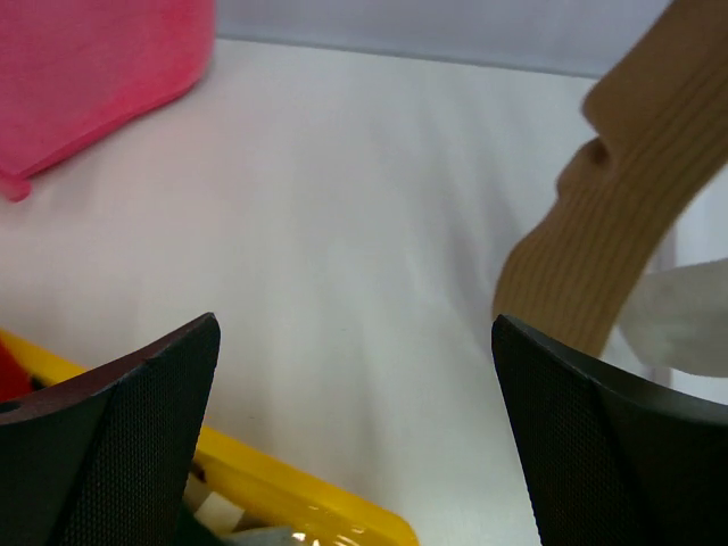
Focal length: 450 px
* **fingers to the tan sock forward along the approach axis:** 4.0 inches
* **the tan sock lateral offset relative to the gripper:** 5.3 inches right
